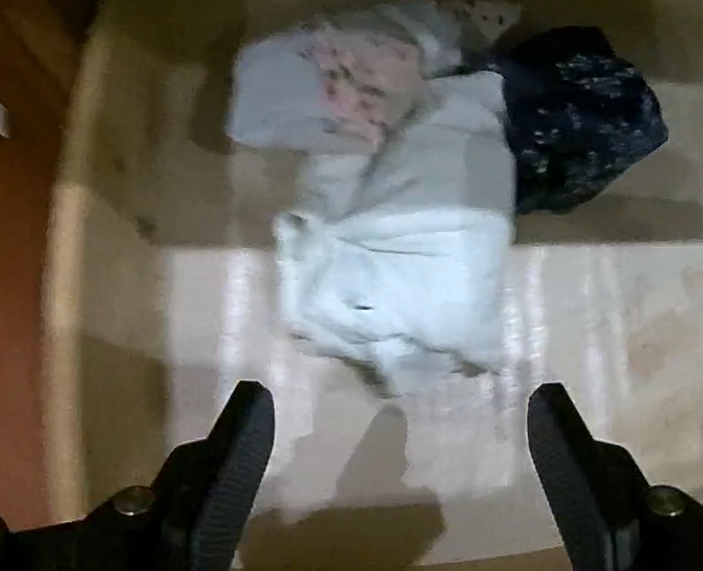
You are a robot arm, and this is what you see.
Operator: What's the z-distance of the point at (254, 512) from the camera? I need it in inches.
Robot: 8 in
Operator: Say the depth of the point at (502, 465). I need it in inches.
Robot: 8 in
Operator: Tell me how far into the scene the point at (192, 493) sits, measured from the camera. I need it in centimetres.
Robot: 8 cm
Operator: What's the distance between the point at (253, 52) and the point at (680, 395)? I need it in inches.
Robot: 9 in
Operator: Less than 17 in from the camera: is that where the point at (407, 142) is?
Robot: yes
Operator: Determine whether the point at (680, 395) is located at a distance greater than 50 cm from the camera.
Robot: no
